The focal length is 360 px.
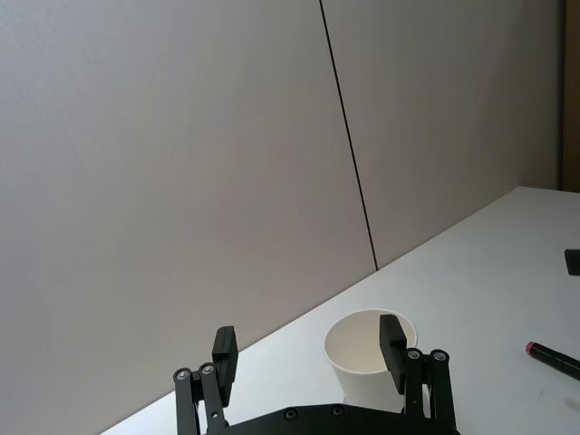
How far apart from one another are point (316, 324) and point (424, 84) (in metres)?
0.446

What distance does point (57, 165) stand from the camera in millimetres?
390

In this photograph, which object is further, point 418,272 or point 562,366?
point 418,272

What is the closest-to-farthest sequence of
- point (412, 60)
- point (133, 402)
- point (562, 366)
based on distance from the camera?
point (562, 366), point (133, 402), point (412, 60)

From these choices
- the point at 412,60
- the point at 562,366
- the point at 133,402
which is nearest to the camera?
the point at 562,366

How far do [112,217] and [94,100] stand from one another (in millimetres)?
136

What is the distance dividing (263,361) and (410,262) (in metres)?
0.316

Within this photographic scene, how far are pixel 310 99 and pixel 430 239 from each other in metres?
0.375

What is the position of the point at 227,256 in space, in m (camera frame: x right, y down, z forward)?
(-0.090, 0.062, 0.508)

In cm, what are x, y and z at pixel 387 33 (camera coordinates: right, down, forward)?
(15.1, -28.1, 56.1)

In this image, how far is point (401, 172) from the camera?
0.633m

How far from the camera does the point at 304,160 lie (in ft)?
1.761

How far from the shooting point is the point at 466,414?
1.198ft

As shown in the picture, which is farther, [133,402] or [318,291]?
[318,291]

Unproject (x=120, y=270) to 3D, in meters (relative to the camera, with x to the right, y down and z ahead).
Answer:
(-0.213, 0.073, 0.442)

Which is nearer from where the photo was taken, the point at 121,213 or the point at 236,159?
the point at 121,213

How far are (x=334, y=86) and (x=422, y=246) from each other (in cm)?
34.9

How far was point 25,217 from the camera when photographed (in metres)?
0.385

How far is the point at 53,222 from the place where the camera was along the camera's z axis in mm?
398

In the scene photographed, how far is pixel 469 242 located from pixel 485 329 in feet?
0.755

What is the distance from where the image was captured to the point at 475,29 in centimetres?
64.9

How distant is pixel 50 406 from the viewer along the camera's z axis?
433mm

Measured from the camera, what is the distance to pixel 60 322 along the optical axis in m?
0.421
